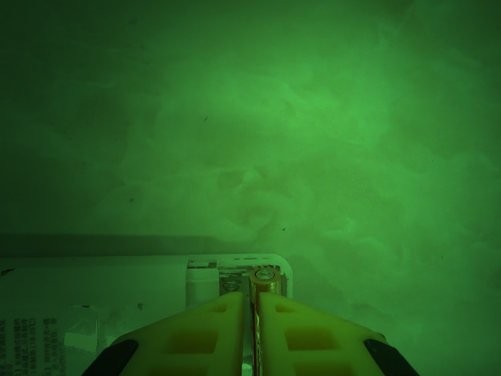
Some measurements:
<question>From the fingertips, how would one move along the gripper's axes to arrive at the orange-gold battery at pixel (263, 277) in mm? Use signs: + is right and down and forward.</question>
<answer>(+3, -6, +7)</answer>
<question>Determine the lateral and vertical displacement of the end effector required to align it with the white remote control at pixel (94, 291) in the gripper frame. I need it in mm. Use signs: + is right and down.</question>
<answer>(-48, -4)</answer>
